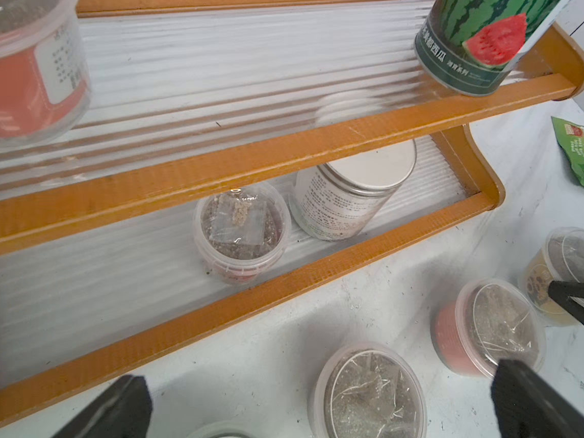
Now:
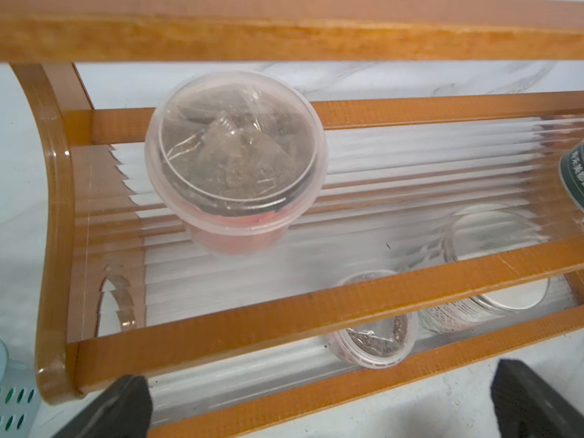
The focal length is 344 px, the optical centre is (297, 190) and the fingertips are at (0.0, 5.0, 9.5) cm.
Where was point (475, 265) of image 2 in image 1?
[317, 133]
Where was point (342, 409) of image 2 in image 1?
[231, 332]
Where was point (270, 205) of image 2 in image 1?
out of view
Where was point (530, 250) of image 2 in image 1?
[379, 116]
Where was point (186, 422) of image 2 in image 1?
[36, 378]
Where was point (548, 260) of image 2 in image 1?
[396, 123]
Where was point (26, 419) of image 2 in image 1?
out of view
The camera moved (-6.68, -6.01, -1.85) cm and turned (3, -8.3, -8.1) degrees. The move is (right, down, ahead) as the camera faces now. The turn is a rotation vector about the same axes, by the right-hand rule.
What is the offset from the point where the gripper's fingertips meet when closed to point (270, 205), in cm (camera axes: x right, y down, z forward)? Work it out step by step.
In image 1: out of view, so can't triangulate
Depth ≈ 13.9 cm
Right of the camera = (x - centre x) × depth / focal length = (270 - 297) × 13.9 / 344 = -1.1 cm
Down from the camera = (y - centre y) × depth / focal length = (205 - 190) × 13.9 / 344 = 0.6 cm
Offset = (right, down, depth) - fingertips = (-1.1, 0.6, 13.9) - (0.0, 5.0, 9.5) = (-1.1, -4.4, 4.4) cm
Between the fingers? no
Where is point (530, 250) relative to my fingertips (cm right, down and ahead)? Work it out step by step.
In image 1: (379, 116)
Lens distortion: small, but non-square pixels can throw off triangulation
Depth ≈ 23.1 cm
Right of the camera ≈ 15.6 cm
Down from the camera ≈ 3.8 cm
Offset = (right, down, depth) - fingertips = (15.6, 3.8, 23.1) - (0.0, 5.0, 9.5) = (15.6, -1.2, 13.6) cm
Between the fingers? no
